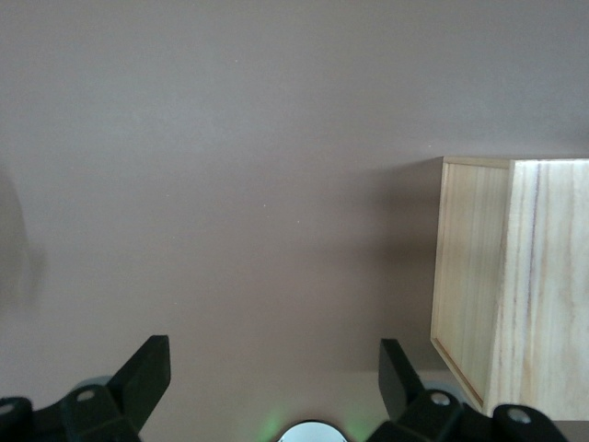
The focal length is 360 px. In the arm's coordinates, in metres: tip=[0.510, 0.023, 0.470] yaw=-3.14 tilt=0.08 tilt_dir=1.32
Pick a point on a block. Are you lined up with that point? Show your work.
Block: at (510, 313)
Where the gripper would land: (296, 216)
Offset right in the image ≈ 0.268 m
Offset up in the image ≈ -0.097 m
Image right, in the arm's axes = (cos(yaw), sin(yaw)) = (cos(-3.14), sin(-3.14)) = (-1.000, -0.002)
Image up, in the arm's axes = (-sin(yaw), cos(yaw)) = (0.002, -1.000)
Move = offset right × image right + offset up × image up = 0.268 × (-1.000, -0.002) + (-0.097) × (0.002, -1.000) = (-0.268, 0.096) m
Goal = tip + move = (0.510, 0.023) + (-0.268, 0.096) = (0.242, 0.119) m
Distance to move = √((-0.268)² + 0.096²) = 0.285 m
Lined up (within 0.02 m)? 0.285 ≥ 0.02, so no
